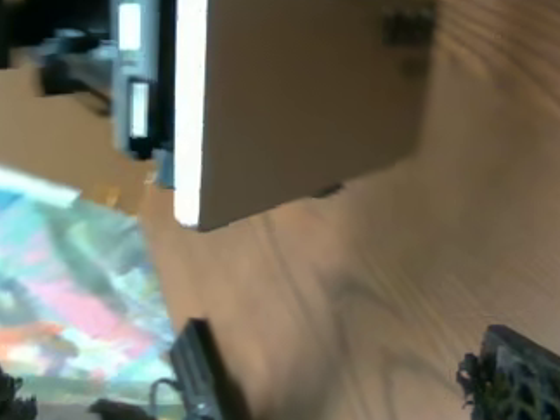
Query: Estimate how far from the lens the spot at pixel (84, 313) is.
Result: Approximately 42.2 in.
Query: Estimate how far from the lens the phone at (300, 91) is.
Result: Approximately 7.7 in.
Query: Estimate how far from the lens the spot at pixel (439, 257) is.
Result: Approximately 17.1 in.
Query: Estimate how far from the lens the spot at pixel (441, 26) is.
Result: Approximately 19.7 in.
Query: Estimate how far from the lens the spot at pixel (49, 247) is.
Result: Approximately 38.3 in.
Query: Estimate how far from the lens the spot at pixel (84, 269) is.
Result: Approximately 40.3 in.
